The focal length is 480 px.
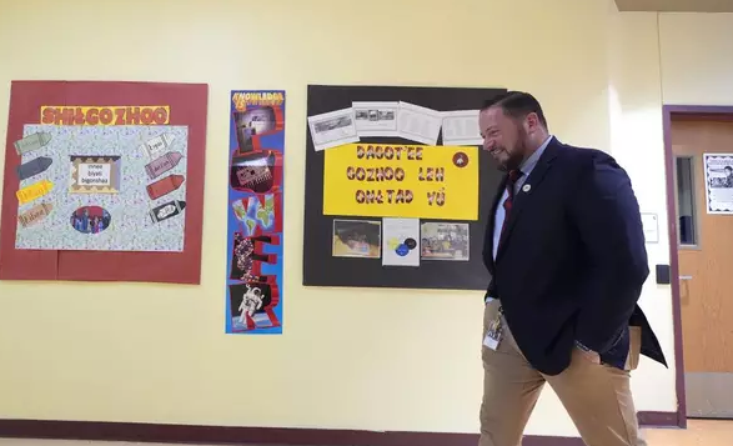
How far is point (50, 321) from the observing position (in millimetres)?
2542

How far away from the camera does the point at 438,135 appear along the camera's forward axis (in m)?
2.60

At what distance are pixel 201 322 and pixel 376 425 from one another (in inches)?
42.2

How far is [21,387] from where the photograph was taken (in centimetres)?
251

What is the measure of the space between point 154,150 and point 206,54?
24.1 inches

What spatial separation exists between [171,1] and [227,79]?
1.84ft

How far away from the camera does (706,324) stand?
10.4ft

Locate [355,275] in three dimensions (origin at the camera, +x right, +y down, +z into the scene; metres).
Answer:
(-0.06, 0.28, 2.55)

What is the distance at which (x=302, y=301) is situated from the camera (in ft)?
8.34

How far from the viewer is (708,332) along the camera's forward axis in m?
3.17

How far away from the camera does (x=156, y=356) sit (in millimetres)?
2523

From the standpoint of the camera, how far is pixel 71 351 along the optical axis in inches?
99.4

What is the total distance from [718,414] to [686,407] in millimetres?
234

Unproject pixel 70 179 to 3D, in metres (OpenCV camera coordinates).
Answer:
(-1.63, -0.24, 2.59)

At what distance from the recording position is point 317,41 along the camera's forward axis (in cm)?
266

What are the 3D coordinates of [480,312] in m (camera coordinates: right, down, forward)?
(0.60, 0.48, 2.55)

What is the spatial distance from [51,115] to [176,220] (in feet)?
3.05

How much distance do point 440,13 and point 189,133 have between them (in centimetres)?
154
